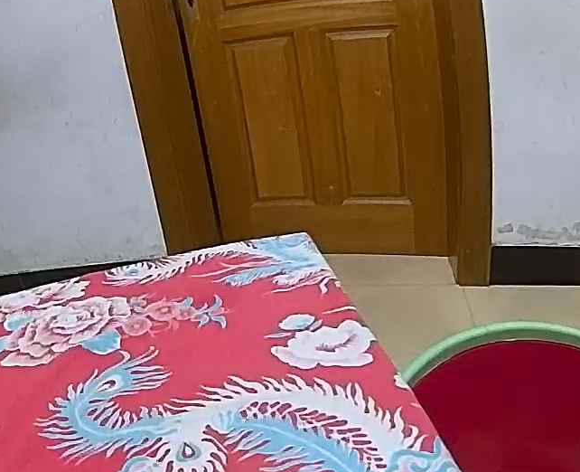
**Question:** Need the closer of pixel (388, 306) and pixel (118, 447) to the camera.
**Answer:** pixel (118, 447)

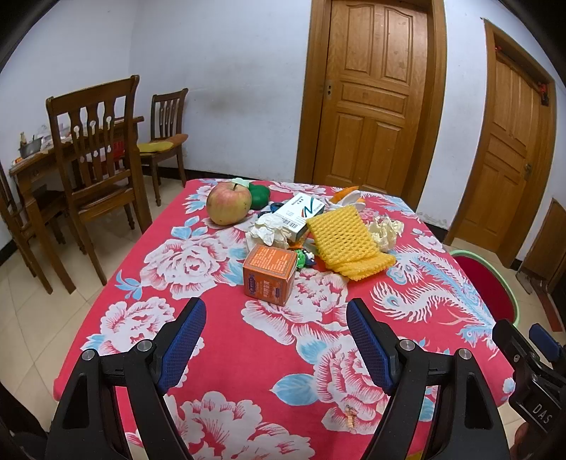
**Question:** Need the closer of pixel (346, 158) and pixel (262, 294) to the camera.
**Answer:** pixel (262, 294)

